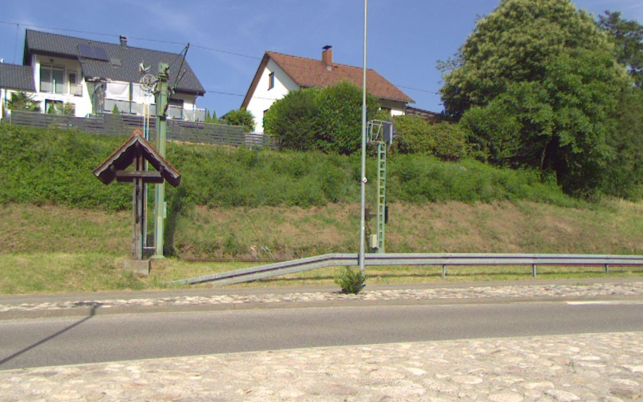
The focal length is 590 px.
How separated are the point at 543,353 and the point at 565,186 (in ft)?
157

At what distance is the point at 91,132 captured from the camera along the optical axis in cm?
3218

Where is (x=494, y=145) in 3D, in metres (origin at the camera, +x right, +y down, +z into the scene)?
(12.44, -3.84, 45.27)

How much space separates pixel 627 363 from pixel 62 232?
900 inches

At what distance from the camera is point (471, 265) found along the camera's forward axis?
20.6 metres

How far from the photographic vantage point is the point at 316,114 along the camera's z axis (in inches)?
1508

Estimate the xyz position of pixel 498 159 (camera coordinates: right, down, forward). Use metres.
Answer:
(13.29, -2.97, 47.34)

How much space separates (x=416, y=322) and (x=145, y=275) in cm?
654

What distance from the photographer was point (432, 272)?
59.8 feet

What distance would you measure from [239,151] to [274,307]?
24934 millimetres

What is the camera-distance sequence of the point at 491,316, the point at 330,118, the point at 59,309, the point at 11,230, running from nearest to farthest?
1. the point at 59,309
2. the point at 491,316
3. the point at 11,230
4. the point at 330,118

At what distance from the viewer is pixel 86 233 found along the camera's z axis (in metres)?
24.6

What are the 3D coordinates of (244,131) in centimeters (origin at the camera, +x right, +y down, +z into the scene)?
(-487, -420, 3718)

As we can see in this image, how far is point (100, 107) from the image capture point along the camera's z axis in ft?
108

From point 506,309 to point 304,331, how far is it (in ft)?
15.5

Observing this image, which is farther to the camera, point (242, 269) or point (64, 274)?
point (242, 269)

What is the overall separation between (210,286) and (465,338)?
6.85 meters

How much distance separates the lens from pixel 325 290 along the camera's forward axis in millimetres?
12262

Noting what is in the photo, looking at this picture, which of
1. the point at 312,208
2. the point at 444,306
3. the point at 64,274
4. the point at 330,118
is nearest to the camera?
the point at 444,306

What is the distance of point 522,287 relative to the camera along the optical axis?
14304 millimetres

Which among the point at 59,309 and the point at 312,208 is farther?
the point at 312,208

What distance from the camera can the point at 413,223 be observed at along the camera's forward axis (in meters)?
33.9

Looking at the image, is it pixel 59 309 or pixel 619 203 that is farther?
pixel 619 203
